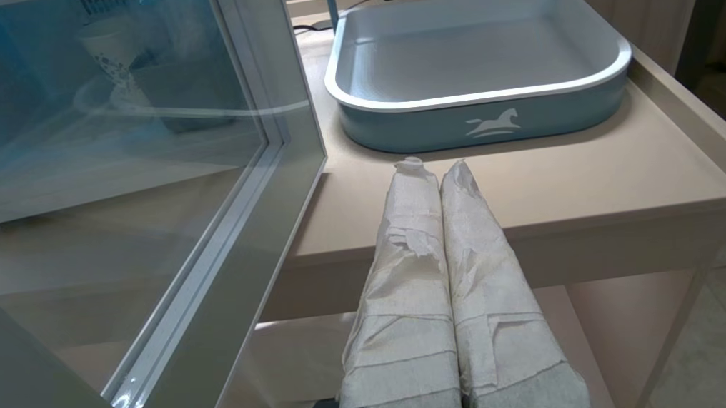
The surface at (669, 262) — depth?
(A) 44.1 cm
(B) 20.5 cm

A

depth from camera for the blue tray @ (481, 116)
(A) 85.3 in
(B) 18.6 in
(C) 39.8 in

B

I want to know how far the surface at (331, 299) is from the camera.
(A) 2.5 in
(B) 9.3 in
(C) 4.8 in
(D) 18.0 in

D

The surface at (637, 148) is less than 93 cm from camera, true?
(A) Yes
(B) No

A

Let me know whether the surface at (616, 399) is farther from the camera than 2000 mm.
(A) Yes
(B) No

B

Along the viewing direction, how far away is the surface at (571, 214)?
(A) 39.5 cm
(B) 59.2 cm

A

